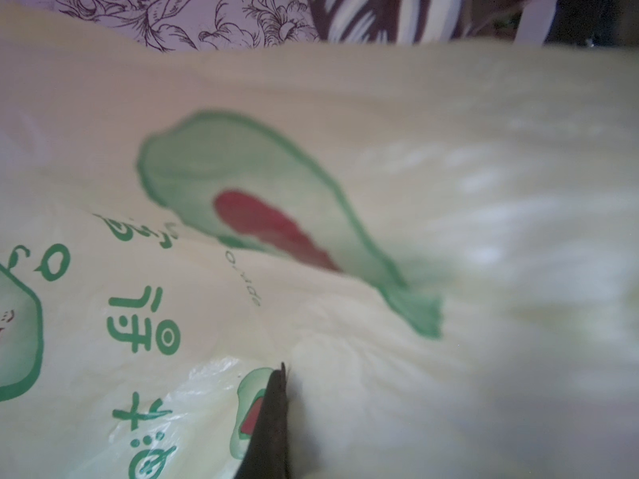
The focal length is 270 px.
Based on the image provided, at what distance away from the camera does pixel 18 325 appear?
123 mm

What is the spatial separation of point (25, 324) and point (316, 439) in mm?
156

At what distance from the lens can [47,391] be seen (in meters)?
0.12

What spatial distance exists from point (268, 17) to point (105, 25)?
0.406ft

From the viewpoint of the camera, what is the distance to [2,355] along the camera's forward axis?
120 mm

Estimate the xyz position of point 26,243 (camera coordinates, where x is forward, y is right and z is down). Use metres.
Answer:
(0.127, -0.158, 0.002)

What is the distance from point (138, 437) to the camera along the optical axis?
5.20 inches

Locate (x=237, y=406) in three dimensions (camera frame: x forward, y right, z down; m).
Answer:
(0.142, -0.045, 0.084)

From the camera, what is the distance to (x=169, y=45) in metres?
0.20

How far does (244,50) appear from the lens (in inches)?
8.96

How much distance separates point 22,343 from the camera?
12.3 centimetres

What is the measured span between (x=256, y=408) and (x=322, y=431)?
4.2 centimetres

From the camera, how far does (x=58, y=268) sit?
131mm

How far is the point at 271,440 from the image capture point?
6.5 centimetres

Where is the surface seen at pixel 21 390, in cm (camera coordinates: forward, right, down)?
(12.0, -15.1, 7.2)
